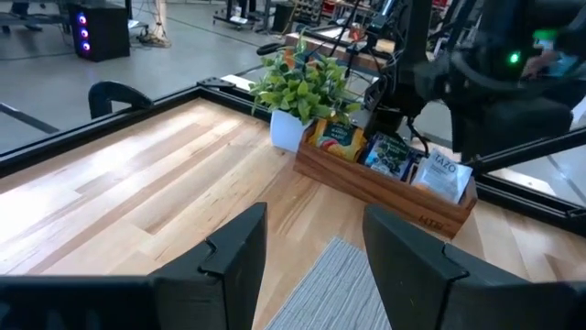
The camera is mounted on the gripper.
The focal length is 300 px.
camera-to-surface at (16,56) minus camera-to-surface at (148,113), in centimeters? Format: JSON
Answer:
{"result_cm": 219}
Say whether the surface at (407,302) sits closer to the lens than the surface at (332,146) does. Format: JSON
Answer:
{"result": true}
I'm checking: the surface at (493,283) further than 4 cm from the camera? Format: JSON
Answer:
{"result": true}
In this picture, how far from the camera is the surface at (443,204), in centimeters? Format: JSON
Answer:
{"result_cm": 39}
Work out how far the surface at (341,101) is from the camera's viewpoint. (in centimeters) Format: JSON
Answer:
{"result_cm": 45}
